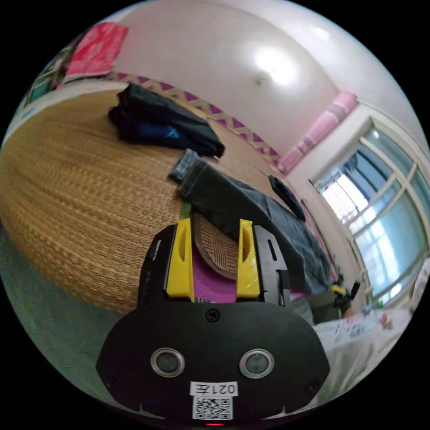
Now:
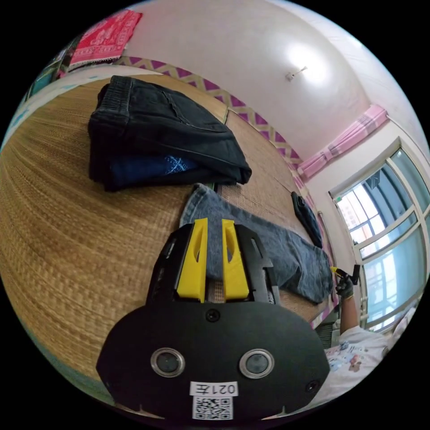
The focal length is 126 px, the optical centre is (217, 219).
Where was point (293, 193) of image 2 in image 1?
[270, 176]
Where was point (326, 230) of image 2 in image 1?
[312, 214]
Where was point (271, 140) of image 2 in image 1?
[249, 141]
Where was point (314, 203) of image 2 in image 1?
[296, 192]
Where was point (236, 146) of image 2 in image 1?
[212, 131]
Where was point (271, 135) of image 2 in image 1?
[249, 136]
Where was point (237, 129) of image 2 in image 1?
[216, 130]
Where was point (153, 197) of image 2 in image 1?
[158, 151]
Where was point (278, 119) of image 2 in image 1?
[254, 121]
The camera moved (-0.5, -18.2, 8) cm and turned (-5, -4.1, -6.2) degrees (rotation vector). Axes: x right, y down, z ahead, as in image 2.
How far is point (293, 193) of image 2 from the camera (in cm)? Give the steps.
Same point in image 1: (270, 176)
Lens distortion: too large to triangulate
Depth by eye ≈ 74.6 cm
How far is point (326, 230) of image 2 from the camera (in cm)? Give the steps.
Same point in image 1: (312, 214)
Lens distortion: too large to triangulate
Depth by eye ≈ 116.7 cm
